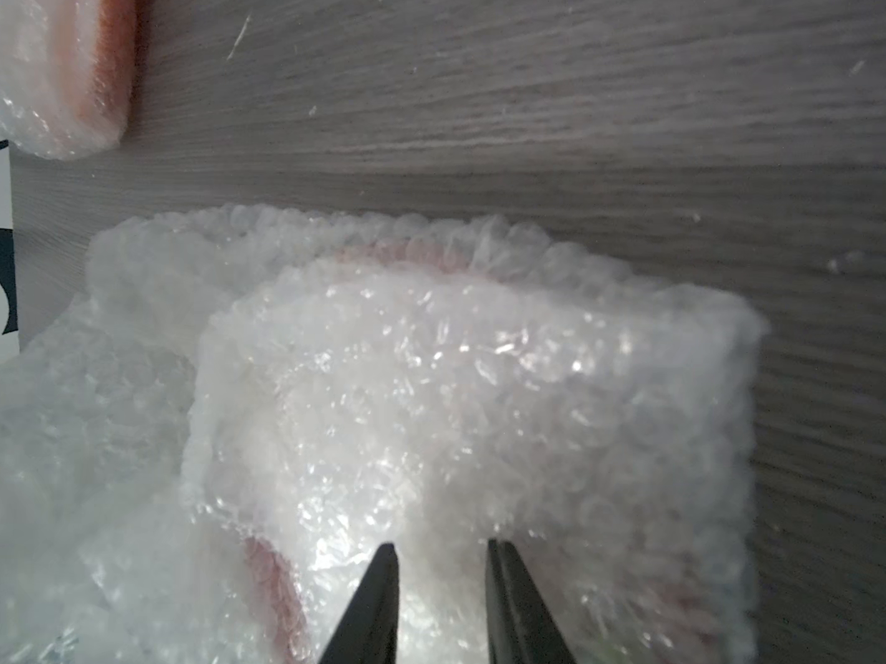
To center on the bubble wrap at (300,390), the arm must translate left.
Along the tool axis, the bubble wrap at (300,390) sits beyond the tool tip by 0.029 metres.
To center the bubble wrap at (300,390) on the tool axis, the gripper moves 0.043 metres to the left and 0.023 metres up.
